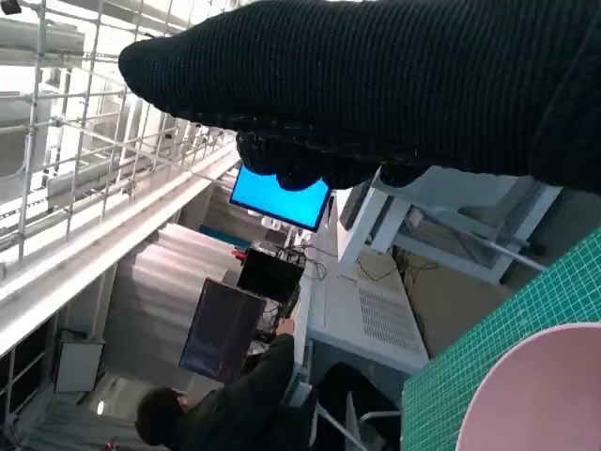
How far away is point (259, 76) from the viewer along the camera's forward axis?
73mm

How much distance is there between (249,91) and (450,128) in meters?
0.039

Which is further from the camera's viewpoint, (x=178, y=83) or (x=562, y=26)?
(x=178, y=83)

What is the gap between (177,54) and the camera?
8.0cm

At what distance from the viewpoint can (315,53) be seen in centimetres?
6.8

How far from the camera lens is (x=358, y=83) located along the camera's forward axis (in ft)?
0.221

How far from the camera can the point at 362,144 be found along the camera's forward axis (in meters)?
0.073

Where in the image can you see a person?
(225, 409)

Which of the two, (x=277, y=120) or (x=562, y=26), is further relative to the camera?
(x=277, y=120)

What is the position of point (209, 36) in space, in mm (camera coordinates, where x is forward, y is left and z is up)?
(77, 18, 38)

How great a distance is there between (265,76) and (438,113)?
3.3cm

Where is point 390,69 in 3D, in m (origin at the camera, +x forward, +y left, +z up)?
(0.065, -0.016, 0.027)

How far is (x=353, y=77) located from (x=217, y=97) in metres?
0.028

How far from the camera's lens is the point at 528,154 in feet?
0.202

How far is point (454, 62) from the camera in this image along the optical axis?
0.204ft

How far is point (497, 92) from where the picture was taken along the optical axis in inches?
2.36

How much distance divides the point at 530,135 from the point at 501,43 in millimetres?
15
